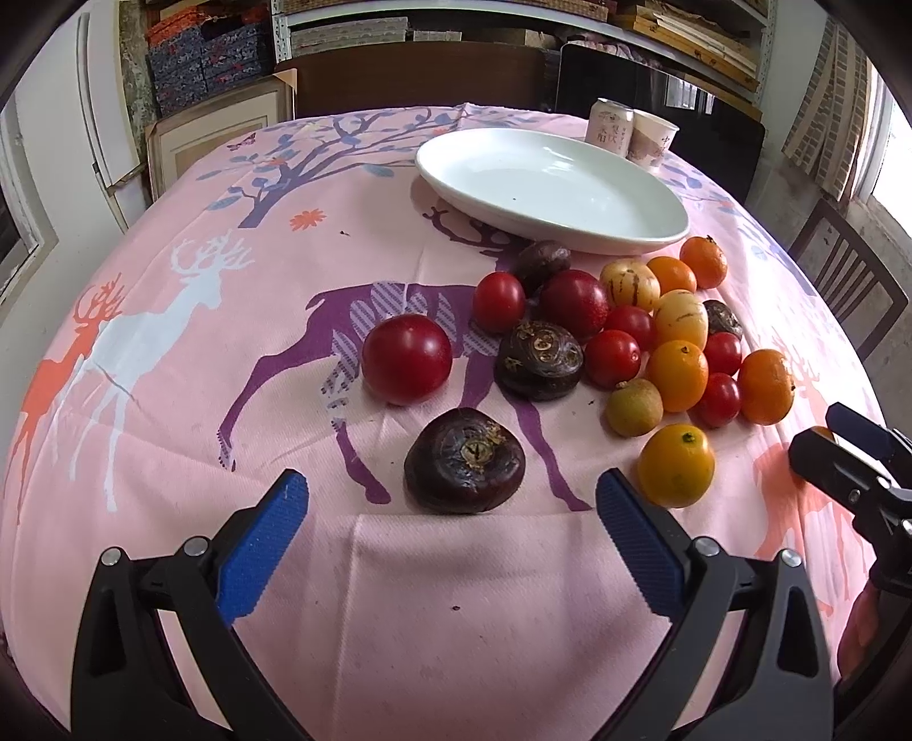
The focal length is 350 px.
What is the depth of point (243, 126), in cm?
80.3
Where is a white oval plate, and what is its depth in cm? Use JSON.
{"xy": [527, 183], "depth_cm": 29.8}
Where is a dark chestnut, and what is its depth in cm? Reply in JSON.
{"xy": [546, 258], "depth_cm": 17.7}
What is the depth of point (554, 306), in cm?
17.4
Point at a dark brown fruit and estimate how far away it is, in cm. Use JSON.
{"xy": [463, 464], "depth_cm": 12.8}
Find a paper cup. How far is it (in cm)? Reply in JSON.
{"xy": [654, 134], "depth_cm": 34.2}
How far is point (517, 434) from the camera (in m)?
0.157
